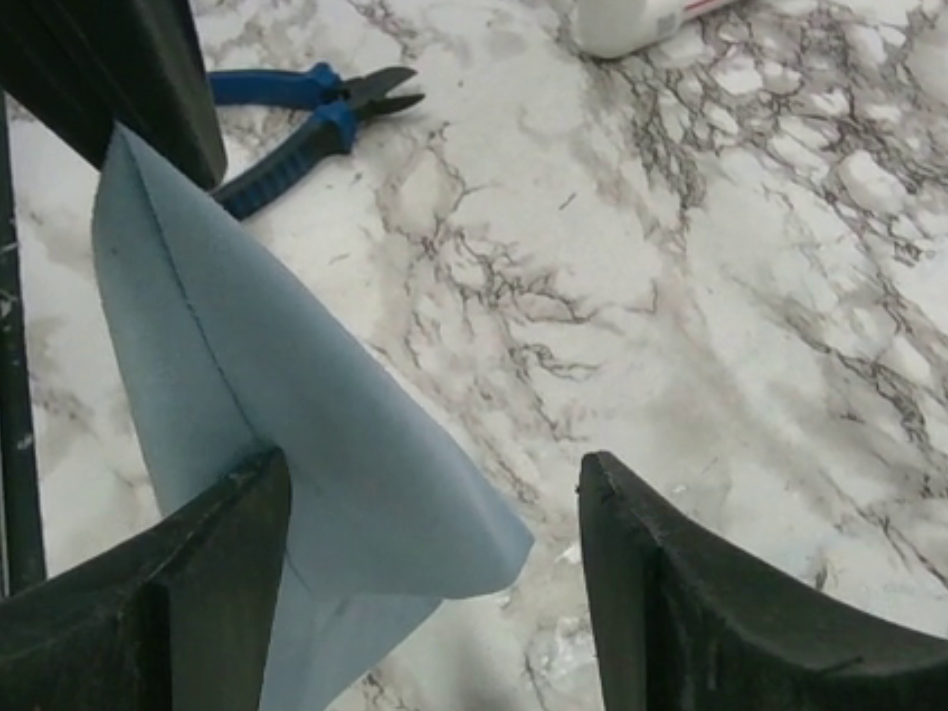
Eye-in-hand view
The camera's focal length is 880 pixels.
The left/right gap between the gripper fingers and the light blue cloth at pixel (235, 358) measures 1.1 inches to the left.
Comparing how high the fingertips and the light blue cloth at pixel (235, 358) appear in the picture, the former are lower.
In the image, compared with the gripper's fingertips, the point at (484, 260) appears higher.
